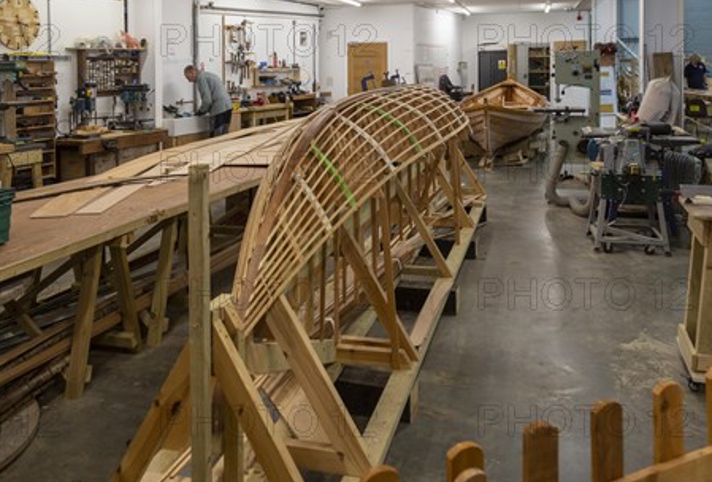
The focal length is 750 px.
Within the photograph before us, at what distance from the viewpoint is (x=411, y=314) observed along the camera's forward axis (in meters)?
5.15

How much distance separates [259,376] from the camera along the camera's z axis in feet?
10.8

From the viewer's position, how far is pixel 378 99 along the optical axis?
4.70m

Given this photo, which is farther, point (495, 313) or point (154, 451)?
point (495, 313)

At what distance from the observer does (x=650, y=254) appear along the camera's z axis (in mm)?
6766

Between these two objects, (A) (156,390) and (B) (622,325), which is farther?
(B) (622,325)

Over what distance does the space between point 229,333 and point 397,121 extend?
2.47 meters

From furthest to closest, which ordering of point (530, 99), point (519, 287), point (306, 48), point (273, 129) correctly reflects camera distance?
point (306, 48) > point (530, 99) > point (273, 129) > point (519, 287)

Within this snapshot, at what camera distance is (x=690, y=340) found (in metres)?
4.21

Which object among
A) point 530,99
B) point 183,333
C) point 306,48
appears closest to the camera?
point 183,333

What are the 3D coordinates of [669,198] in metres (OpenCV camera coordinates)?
(2.96, -0.40, 7.29)

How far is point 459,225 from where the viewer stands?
6072 mm

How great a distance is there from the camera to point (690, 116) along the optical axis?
9.18 meters

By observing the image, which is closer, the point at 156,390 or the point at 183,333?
the point at 156,390

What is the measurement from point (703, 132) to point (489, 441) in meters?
7.93

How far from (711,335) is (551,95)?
57.4ft

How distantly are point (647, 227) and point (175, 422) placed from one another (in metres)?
6.07

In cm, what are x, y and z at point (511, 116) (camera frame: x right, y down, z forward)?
(228, -183, 1115)

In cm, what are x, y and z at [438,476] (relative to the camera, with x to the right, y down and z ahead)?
(33, 96, 313)

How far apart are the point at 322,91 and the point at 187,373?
51.5ft

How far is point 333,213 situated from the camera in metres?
3.09

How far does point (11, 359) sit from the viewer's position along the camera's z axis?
11.9 feet

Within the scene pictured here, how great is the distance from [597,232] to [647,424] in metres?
3.53
